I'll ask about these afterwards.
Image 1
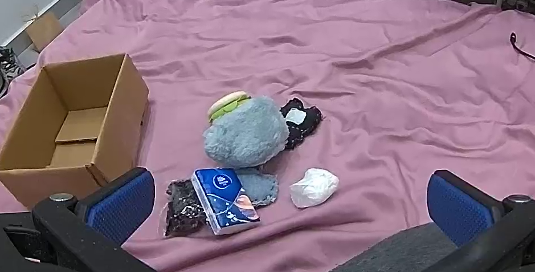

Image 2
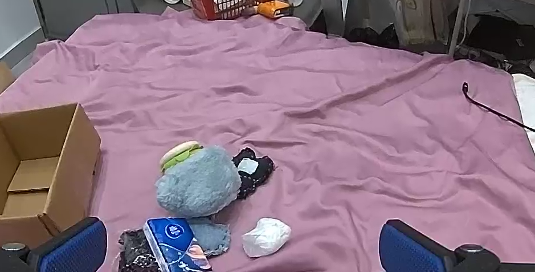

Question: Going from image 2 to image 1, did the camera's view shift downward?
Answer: yes

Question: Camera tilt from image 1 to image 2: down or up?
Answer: up

